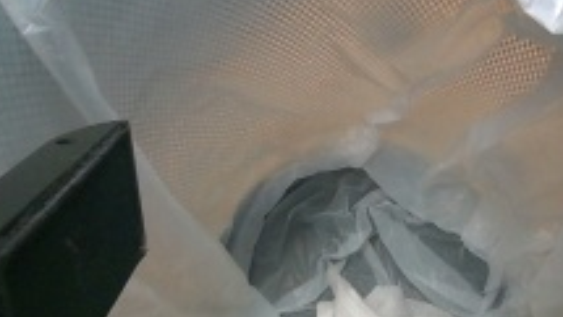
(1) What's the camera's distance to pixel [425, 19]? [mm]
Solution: 247 mm
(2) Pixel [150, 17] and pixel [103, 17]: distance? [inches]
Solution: 0.9 in
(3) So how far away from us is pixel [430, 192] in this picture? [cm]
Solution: 33.5 cm
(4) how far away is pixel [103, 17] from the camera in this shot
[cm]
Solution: 20.4 cm
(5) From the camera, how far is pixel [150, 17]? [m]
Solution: 0.223 m
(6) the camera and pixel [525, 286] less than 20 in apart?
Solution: Yep
